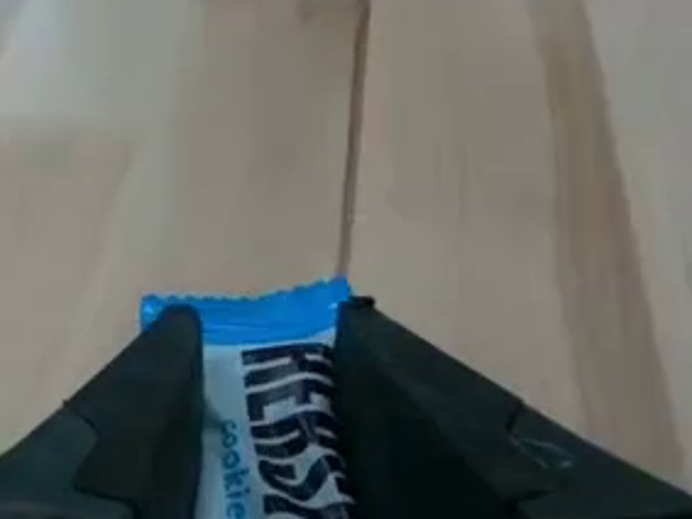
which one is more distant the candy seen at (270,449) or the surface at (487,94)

The surface at (487,94), I'd say.

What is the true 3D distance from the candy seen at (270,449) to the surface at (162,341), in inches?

About 0.7 in.

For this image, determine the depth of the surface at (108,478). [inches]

It's 2.4 in away.

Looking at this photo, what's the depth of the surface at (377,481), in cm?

About 9.0 cm.

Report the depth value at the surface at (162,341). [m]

Somewhere near 0.092 m.

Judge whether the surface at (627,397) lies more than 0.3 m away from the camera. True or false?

false

